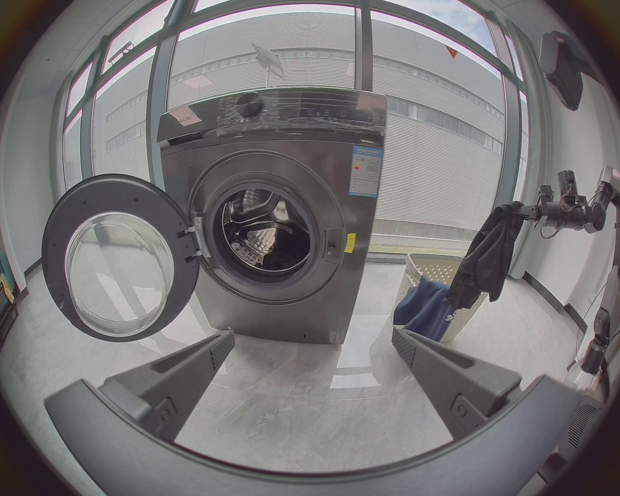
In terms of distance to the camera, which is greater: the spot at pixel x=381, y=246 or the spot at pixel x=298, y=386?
The spot at pixel x=381, y=246.
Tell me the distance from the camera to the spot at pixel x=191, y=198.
Approximately 394 mm.
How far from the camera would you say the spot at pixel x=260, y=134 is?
Approximately 313 mm.
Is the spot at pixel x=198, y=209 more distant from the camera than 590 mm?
No.
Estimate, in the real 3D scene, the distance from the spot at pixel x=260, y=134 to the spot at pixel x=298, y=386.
Approximately 760 mm.
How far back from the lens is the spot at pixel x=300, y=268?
Approximately 525 mm.
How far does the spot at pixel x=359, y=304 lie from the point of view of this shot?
Approximately 870 mm.
